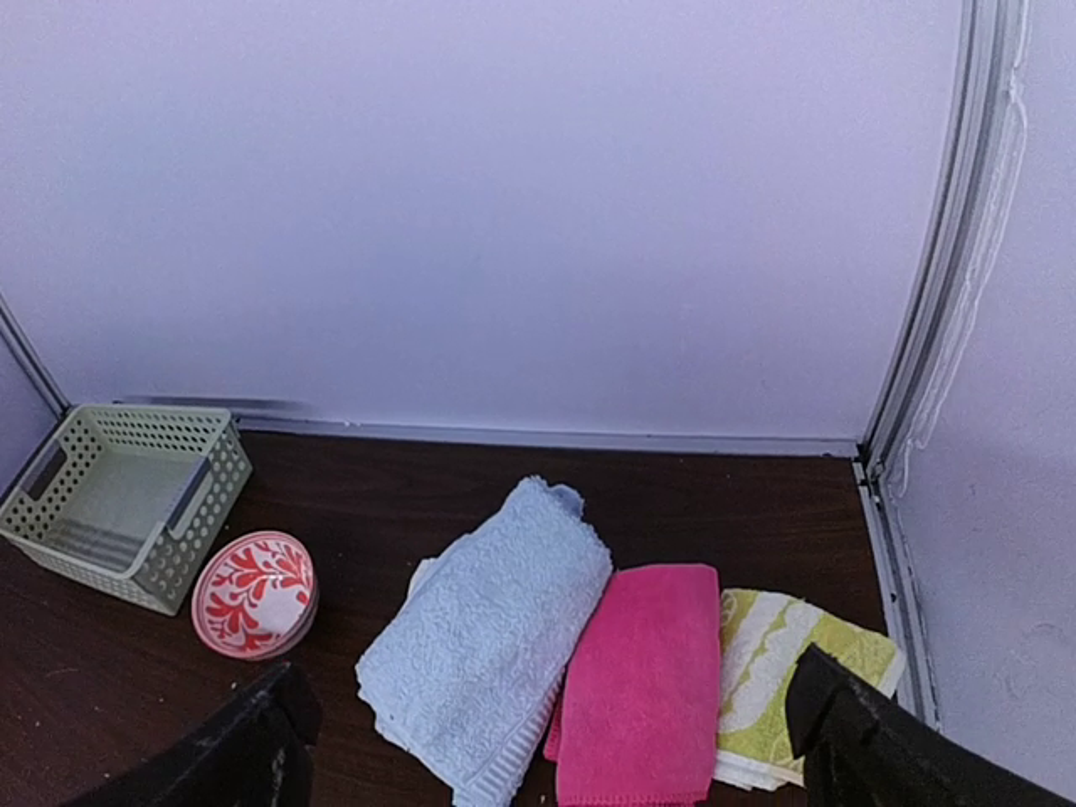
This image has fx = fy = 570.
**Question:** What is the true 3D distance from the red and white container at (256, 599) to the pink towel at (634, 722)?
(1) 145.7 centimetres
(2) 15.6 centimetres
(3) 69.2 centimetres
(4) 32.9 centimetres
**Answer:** 4

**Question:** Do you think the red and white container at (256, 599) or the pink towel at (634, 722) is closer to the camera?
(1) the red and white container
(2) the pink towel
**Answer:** 2

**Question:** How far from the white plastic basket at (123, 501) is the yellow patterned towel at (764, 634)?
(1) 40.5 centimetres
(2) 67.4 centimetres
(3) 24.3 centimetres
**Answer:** 2

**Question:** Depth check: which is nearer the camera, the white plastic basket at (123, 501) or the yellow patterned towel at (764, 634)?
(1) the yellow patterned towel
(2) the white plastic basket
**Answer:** 1

